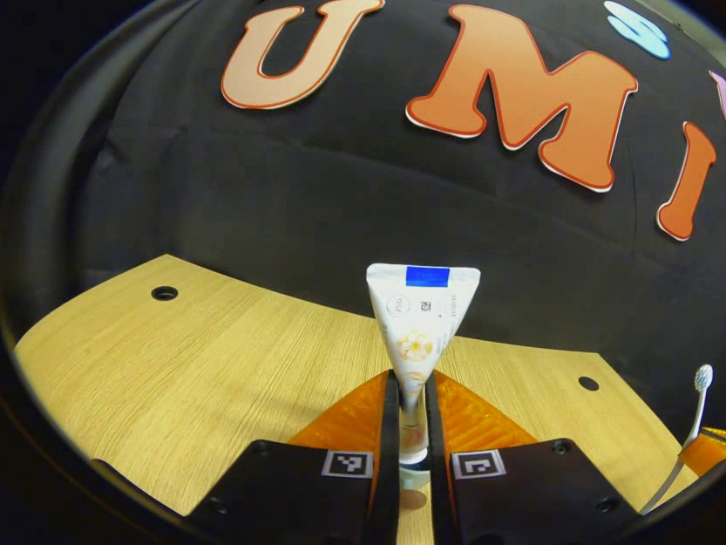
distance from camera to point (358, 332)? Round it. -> around 51 cm
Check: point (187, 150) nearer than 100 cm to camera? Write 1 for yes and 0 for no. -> 1
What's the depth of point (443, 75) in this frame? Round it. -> around 30 cm
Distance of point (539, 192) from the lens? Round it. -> around 36 cm
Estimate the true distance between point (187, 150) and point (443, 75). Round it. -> around 50 cm
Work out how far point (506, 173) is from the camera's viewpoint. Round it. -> around 36 cm
